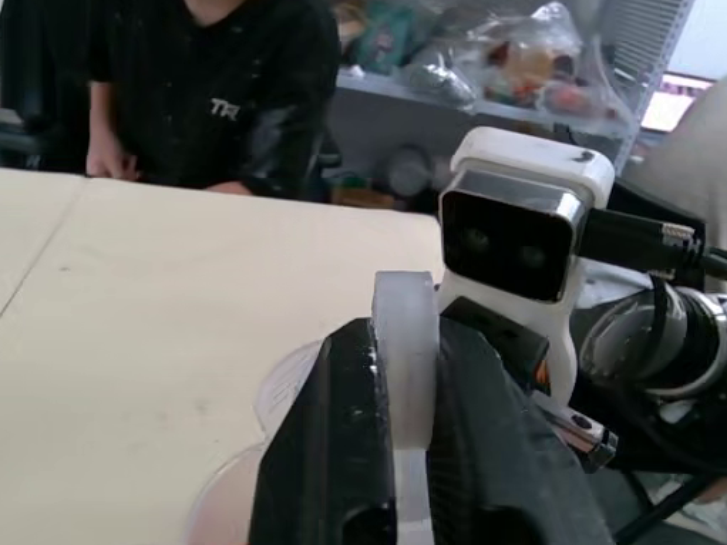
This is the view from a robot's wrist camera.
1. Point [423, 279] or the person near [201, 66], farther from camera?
person near [201, 66]
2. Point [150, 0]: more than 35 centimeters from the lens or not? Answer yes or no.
yes
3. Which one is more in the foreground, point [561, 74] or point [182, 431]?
point [182, 431]
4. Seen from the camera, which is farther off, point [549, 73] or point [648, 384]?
point [549, 73]
